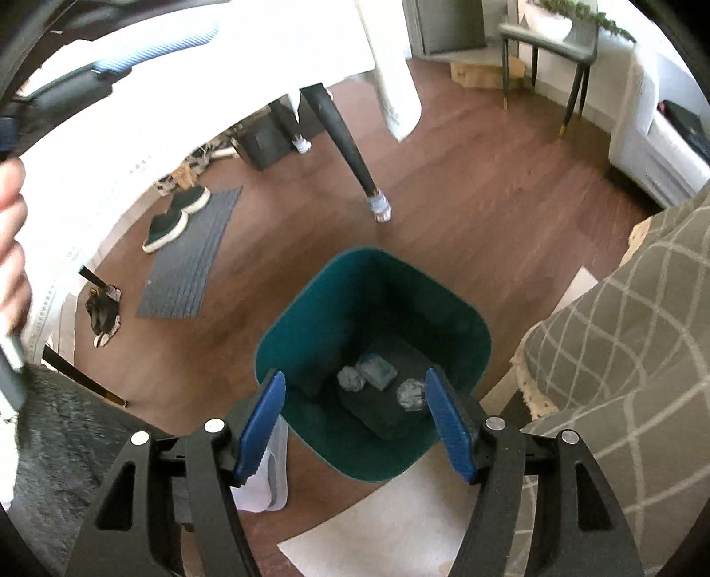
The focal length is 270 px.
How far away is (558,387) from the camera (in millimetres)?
204

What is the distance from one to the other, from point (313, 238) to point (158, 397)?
2.271 feet

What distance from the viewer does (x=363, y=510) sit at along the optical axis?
1.389 feet

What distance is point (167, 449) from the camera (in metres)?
0.06

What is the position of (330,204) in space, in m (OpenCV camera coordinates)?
(-0.073, -0.289, 0.797)

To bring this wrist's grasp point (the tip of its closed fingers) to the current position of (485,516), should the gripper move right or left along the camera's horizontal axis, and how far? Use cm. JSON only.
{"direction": "right", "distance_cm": 2.7}

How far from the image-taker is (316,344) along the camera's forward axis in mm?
416

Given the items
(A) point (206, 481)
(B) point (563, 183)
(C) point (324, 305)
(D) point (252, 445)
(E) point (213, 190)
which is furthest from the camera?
(E) point (213, 190)

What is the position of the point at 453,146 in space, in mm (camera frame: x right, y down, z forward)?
(352, -542, 812)

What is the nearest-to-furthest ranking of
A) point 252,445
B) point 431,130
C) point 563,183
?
1. point 252,445
2. point 563,183
3. point 431,130

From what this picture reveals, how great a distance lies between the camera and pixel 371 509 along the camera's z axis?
0.42 metres

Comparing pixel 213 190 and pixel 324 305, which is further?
pixel 213 190

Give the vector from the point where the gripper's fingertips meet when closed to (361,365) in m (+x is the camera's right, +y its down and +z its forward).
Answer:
(0.014, 0.098, 0.408)

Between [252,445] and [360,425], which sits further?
[360,425]

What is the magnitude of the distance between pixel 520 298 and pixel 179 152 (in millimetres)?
694

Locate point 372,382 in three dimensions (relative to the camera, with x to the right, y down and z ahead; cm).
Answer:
(3.5, 16.5, 52.1)

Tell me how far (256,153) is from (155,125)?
0.78 meters

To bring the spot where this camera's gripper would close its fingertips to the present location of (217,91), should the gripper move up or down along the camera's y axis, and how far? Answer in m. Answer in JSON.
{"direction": "up", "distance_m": 0.302}

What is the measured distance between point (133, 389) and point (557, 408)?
3.608ft

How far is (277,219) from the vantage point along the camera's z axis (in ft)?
2.71

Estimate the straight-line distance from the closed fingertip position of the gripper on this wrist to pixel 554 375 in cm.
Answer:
21.9

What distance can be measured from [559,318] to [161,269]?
1.19 m

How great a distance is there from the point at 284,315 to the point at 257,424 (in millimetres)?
248

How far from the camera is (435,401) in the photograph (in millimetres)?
97

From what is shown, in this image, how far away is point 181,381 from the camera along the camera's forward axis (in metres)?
0.65

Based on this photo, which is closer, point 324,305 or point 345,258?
point 345,258

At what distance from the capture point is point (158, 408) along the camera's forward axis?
62.4 centimetres
